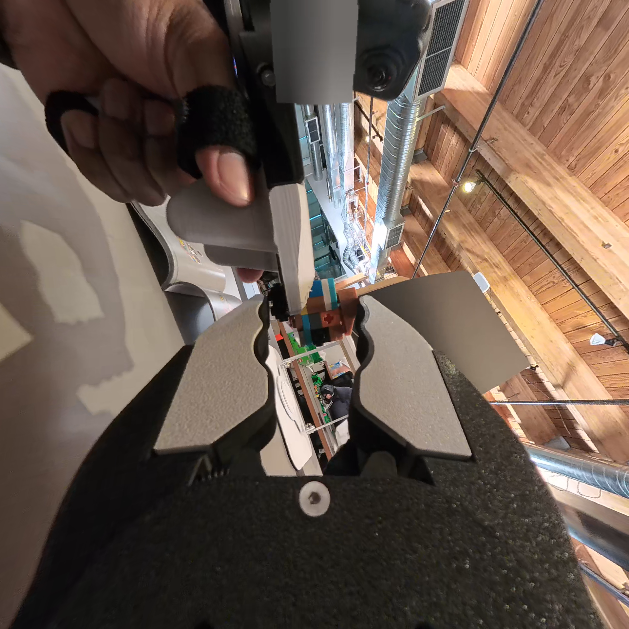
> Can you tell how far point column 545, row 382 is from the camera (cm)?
That's 358 cm.
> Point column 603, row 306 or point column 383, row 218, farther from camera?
Point column 383, row 218 is more distant.
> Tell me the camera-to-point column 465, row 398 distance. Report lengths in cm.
Estimated at 8 cm.
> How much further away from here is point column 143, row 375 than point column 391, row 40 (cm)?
About 4 cm.
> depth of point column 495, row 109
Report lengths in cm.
About 261 cm from the camera.
